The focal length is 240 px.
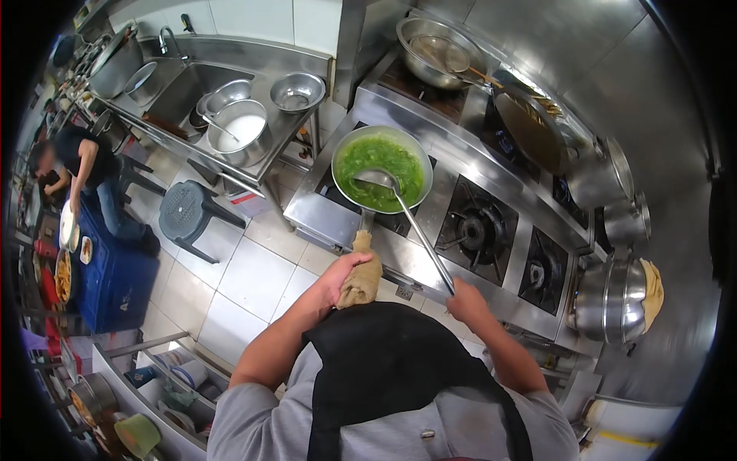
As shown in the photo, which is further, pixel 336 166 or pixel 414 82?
pixel 414 82

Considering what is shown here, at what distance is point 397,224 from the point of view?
70.8 cm

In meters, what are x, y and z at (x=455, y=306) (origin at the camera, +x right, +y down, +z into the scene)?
(0.200, 0.177, 0.492)

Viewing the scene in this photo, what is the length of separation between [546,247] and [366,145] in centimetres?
85.5

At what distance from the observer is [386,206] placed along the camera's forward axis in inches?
27.13

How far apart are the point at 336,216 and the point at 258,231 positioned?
38.70 inches

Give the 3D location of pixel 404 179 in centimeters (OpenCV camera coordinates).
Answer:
(10.8, -14.7, 69.4)

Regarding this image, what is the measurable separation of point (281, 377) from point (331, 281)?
0.681ft

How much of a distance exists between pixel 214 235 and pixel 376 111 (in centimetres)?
122.8

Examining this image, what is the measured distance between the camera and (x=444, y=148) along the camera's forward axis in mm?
816

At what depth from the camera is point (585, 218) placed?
0.737 m

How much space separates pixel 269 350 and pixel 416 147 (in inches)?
25.99

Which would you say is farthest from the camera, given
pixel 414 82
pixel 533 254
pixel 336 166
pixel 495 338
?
pixel 533 254

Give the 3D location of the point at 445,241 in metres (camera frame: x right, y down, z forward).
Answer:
(0.245, 0.040, 0.724)

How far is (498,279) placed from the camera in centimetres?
73.0

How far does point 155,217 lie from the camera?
4.222ft

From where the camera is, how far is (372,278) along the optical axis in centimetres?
44.4

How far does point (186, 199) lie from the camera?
931 mm

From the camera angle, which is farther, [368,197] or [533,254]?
[533,254]

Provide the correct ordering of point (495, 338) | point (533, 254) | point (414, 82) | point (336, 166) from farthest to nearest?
point (533, 254)
point (414, 82)
point (336, 166)
point (495, 338)

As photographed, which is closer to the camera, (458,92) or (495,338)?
(495,338)

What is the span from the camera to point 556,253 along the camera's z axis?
82.1cm

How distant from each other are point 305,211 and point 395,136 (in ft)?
1.204
